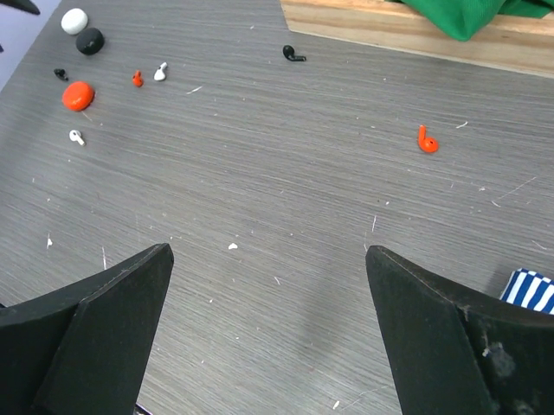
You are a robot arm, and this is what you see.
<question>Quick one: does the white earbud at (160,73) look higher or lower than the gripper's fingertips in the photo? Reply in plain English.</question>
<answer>In the photo, the white earbud at (160,73) appears higher than the gripper's fingertips.</answer>
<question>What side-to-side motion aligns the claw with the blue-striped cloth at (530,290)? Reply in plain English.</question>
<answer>To line the gripper up with the blue-striped cloth at (530,290), it needs to move 7.7 inches to the right.</answer>
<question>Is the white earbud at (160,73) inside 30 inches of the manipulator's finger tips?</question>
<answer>Yes.</answer>
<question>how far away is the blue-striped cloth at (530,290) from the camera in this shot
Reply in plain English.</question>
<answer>From the look of it, the blue-striped cloth at (530,290) is 9.9 inches from the camera.</answer>
